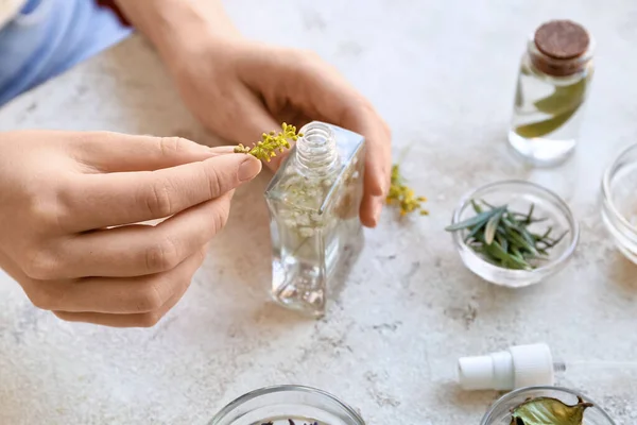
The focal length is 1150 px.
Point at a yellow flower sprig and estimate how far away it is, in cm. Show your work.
Location: (271, 143)
Endpoints: (236, 152), (299, 133)
Apparent size = sqrt((299 - 236)**2 + (152 - 133)**2) = 66 px
True size ~ 3.2 cm
Distance = focal length * true size / apparent size = 1150 * 3.2 / 66 = 55.8 cm
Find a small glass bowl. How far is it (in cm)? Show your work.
Location: (520, 204)
Endpoints: (453, 232), (579, 230)
Apparent size = sqrt((579 - 453)**2 + (232 - 230)**2) = 126 px
True size ~ 7.1 cm
Distance = focal length * true size / apparent size = 1150 * 7.1 / 126 = 64.8 cm
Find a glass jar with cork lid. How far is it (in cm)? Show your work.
Location: (551, 92)
Endpoints: (536, 165), (567, 20)
Apparent size = sqrt((567 - 536)**2 + (165 - 20)**2) = 148 px
True size ~ 8.4 cm
Distance = focal length * true size / apparent size = 1150 * 8.4 / 148 = 65.3 cm
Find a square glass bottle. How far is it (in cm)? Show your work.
Location: (316, 217)
Endpoints: (302, 310), (329, 125)
Apparent size = sqrt((329 - 302)**2 + (310 - 125)**2) = 187 px
True size ~ 9.8 cm
Distance = focal length * true size / apparent size = 1150 * 9.8 / 187 = 60.3 cm
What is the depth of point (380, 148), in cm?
63.3
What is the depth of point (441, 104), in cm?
71.2
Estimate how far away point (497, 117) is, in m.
0.708
